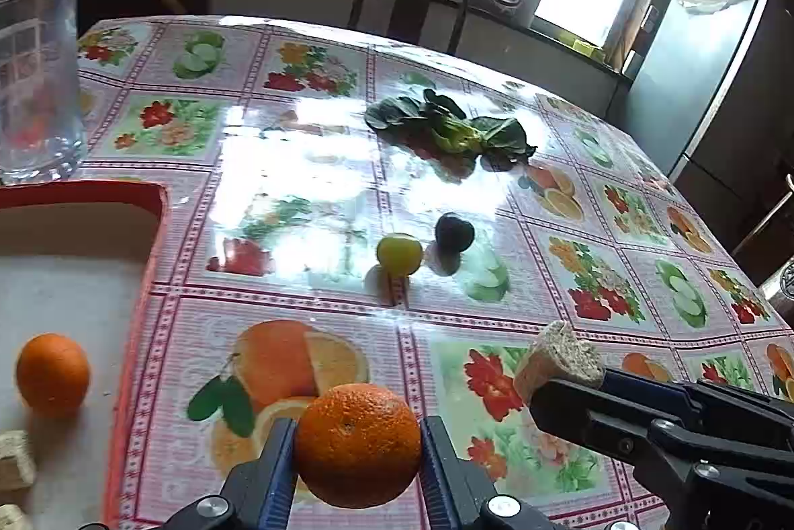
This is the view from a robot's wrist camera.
Would the yellow-green fruit located at x=397, y=251 be too wide for fingers opened to 60 mm?
A. Yes
B. No
Answer: B. No
From the yellow-green fruit located at x=397, y=251, in which camera directions and by how much does the orange located at x=360, y=436 lie? Left/right, up/down, forward/back please.
A. left by 22 mm, up by 69 mm and back by 131 mm
B. right by 22 mm, down by 69 mm and back by 131 mm
C. left by 22 mm, down by 69 mm and back by 131 mm
D. right by 22 mm, up by 69 mm and back by 131 mm
Answer: C. left by 22 mm, down by 69 mm and back by 131 mm
Quick check: is the orange located at x=360, y=436 too wide for fingers that open to 60 mm?
A. Yes
B. No
Answer: B. No
